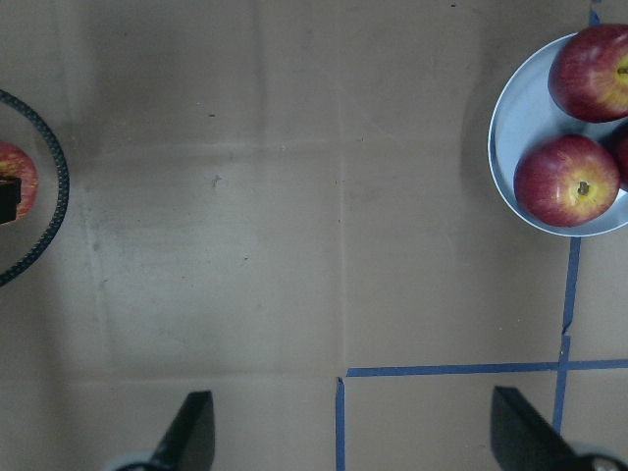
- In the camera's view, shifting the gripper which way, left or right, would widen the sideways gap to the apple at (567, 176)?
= left
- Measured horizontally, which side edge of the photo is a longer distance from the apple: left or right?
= left
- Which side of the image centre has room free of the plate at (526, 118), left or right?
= left
